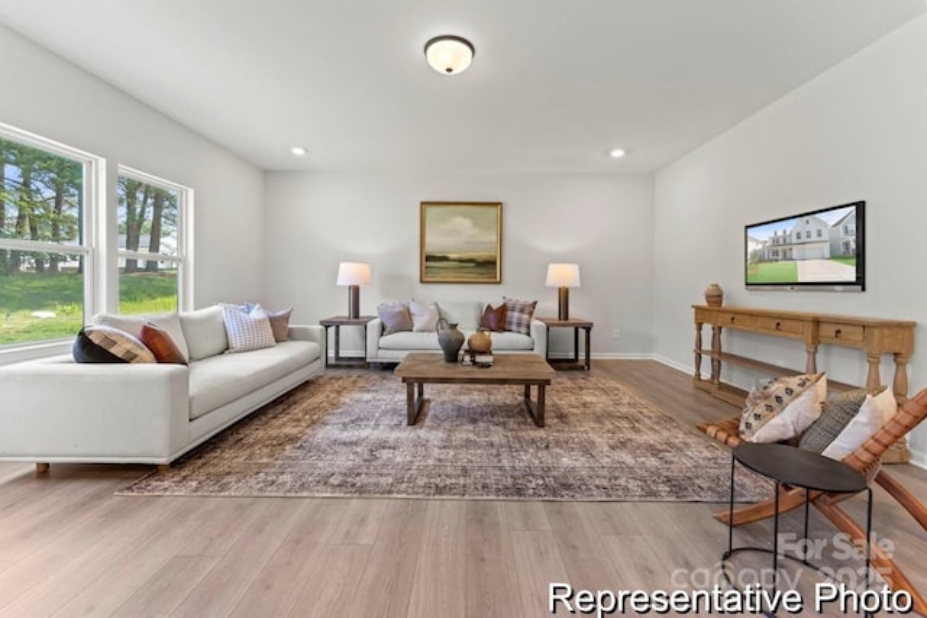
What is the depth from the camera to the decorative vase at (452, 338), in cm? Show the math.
Edges: (447, 319), (447, 362)
Real span across the line of sight ≈ 34.2 cm
Span in pixels = 362 - 319 = 43 px
Focal length ≈ 400 px
Distance from the camera = focal length · real span / span in pixels = 400 · 34.2 / 43 = 318.1 cm
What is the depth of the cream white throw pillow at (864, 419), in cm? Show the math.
Edges: (892, 389), (825, 456)
Real span across the line of sight ≈ 34.2 cm
Span in pixels = √((892 - 825)² + (456 - 389)²) = 95 px
Distance from the camera = focal length · real span / span in pixels = 400 · 34.2 / 95 = 144.0 cm
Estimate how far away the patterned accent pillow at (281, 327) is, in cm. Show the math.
Edges: (280, 310), (280, 342)
Real span across the line of sight ≈ 32.6 cm
Span in pixels = 342 - 310 = 32 px
Distance from the camera = focal length · real span / span in pixels = 400 · 32.6 / 32 = 407.5 cm
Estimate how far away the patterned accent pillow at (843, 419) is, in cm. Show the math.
Edges: (820, 453), (886, 388)
Real span across the line of sight ≈ 36.8 cm
Span in pixels = √((886 - 820)² + (453 - 388)²) = 93 px
Distance from the camera = focal length · real span / span in pixels = 400 · 36.8 / 93 = 158.3 cm
